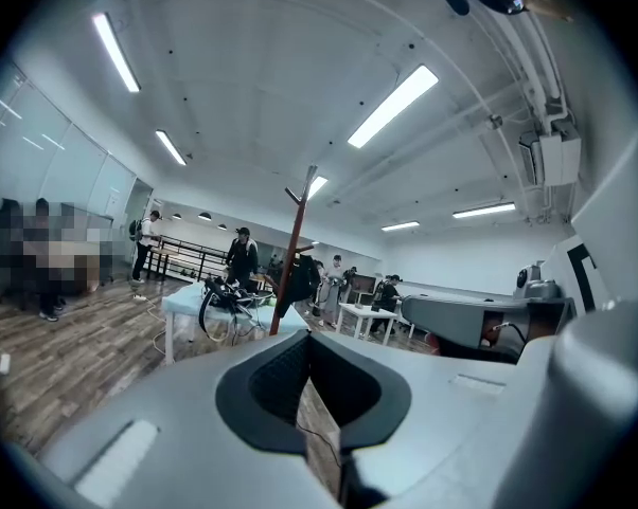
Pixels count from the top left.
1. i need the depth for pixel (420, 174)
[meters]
2.849 m.
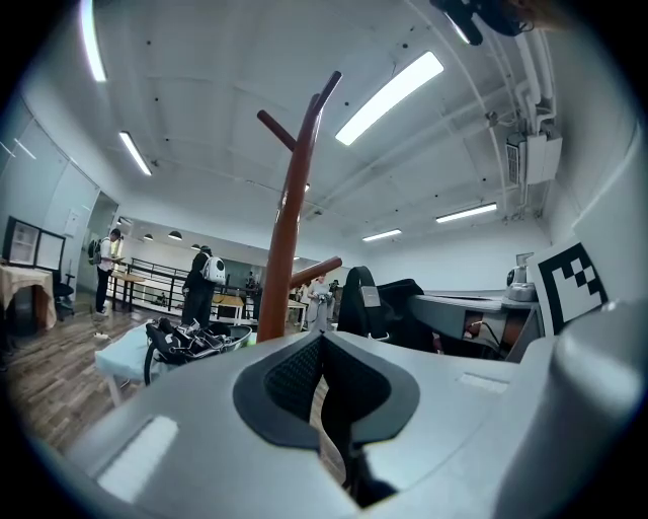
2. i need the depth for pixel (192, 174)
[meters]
3.041 m.
